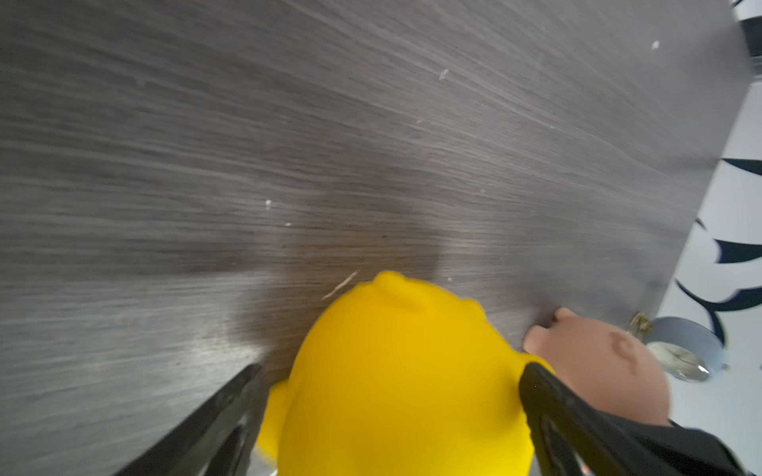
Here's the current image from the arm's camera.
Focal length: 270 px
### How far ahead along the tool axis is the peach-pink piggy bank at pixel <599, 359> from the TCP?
The approach depth from the fingertips to the peach-pink piggy bank at pixel <599, 359> is about 90 mm.

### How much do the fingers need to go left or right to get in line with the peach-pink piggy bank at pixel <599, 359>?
To line the gripper up with the peach-pink piggy bank at pixel <599, 359>, it needs to move 176 mm right.

